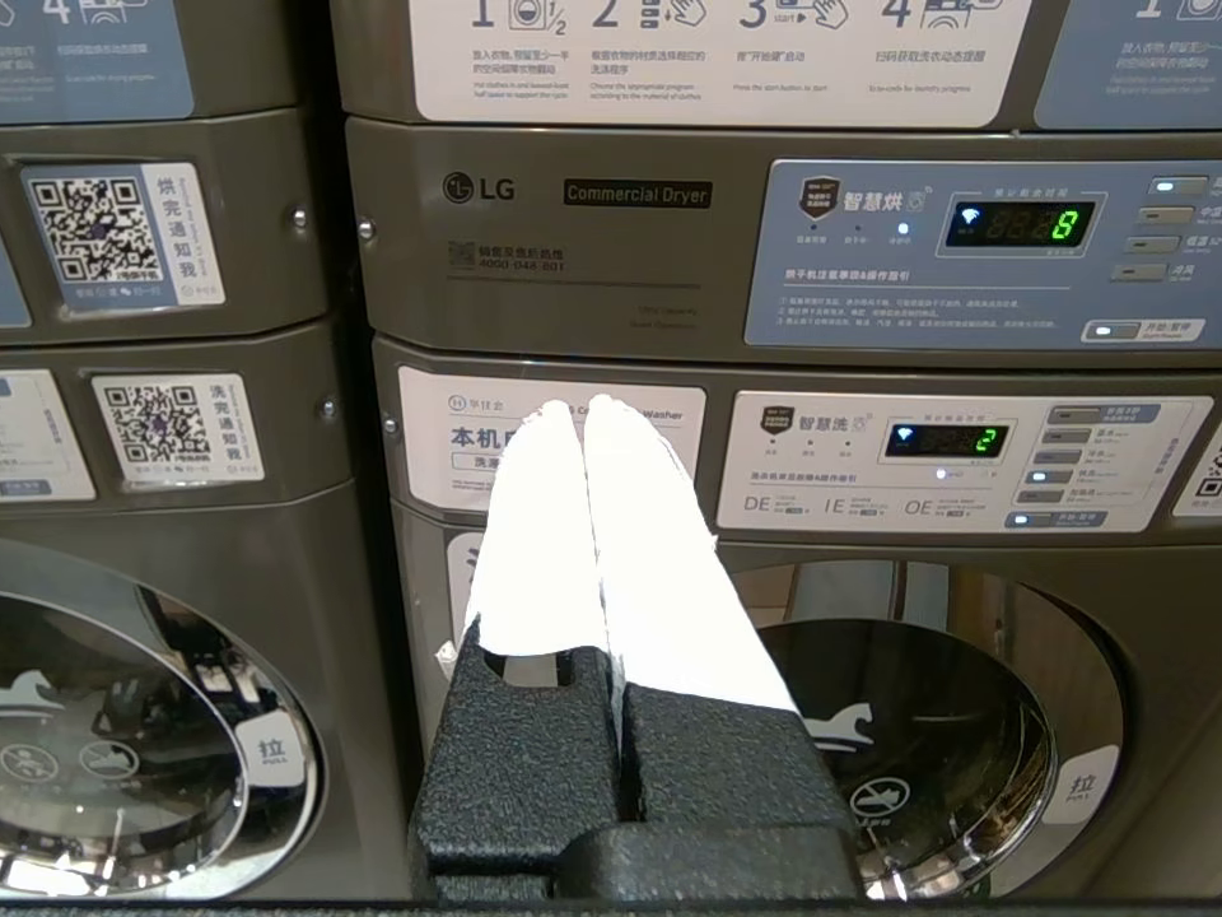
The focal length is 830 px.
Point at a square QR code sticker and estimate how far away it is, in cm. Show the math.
Pixel: (178, 418)
Opposite edges: (109, 432), (252, 428)
Span in pixels = √((252 - 109)² + (432 - 428)²) = 143 px
True span ≈ 9.6 cm
Distance from the camera = focal length · true span / span in pixels = 830 · 9.6 / 143 = 55.7 cm
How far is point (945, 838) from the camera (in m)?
0.778
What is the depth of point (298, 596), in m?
0.658
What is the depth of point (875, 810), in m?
0.751
